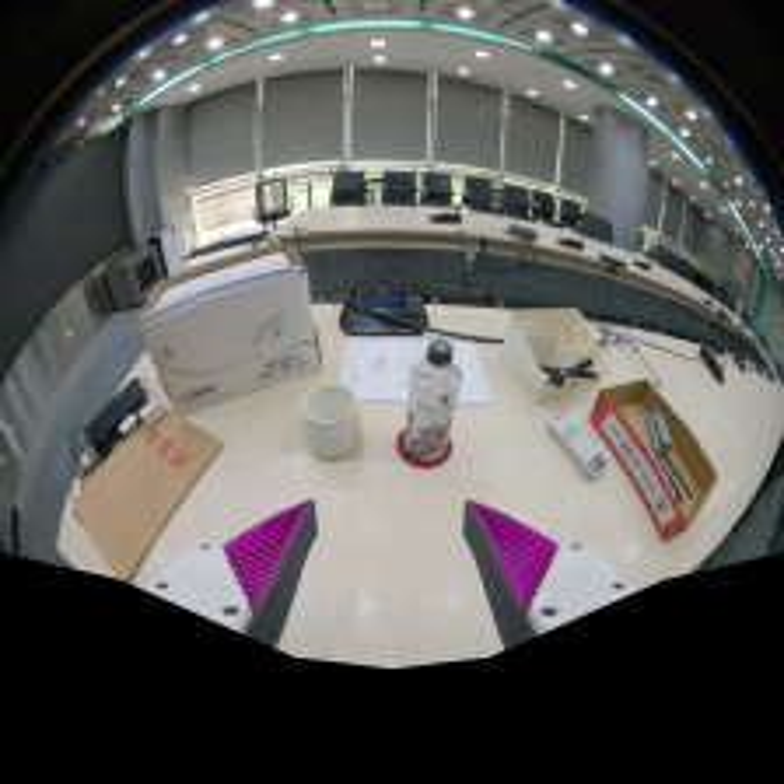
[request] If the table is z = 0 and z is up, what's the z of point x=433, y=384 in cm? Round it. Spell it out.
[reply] Sixteen centimetres
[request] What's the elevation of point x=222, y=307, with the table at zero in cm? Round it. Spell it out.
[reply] Twenty centimetres
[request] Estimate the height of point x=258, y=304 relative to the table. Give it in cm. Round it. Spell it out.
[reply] Nineteen centimetres
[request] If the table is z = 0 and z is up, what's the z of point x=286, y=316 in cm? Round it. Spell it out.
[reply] Fifteen centimetres
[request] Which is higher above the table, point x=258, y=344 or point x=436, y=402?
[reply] Point x=436, y=402
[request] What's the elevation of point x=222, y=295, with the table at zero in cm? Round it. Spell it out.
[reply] Twenty-two centimetres
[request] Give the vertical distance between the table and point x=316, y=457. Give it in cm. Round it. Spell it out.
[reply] Zero centimetres
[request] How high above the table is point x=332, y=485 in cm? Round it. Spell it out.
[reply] Zero centimetres
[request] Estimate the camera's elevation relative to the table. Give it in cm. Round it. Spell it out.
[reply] Forty centimetres
